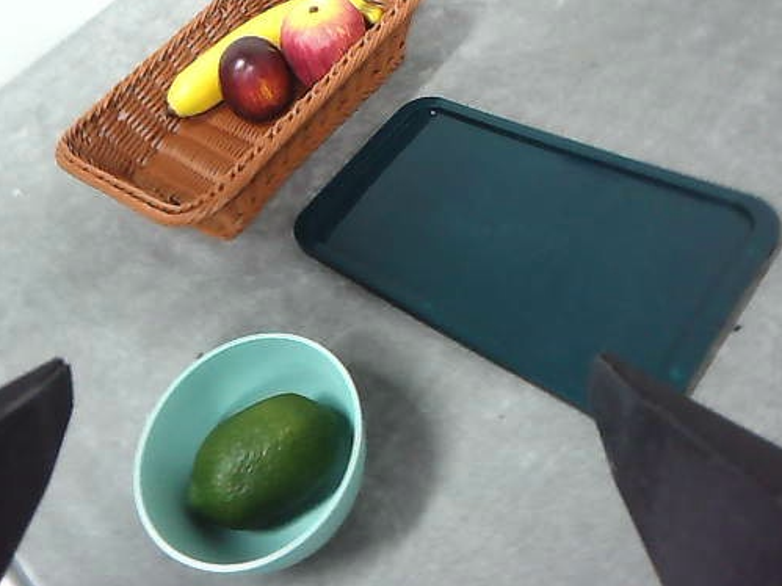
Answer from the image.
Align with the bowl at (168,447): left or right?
Left.
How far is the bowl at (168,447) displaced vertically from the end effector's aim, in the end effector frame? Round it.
7 inches down.
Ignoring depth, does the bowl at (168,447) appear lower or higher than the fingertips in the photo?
Lower.
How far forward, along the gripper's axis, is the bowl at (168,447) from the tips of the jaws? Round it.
8 inches.
